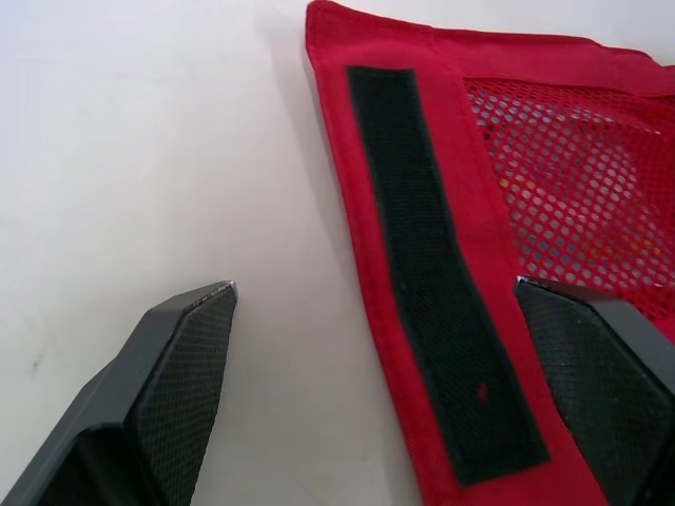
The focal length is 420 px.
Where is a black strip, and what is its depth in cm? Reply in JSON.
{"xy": [490, 434], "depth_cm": 9.4}
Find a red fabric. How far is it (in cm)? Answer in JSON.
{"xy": [605, 99], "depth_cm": 16.6}
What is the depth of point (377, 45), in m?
0.136
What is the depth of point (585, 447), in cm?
7.3
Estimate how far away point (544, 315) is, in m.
0.087
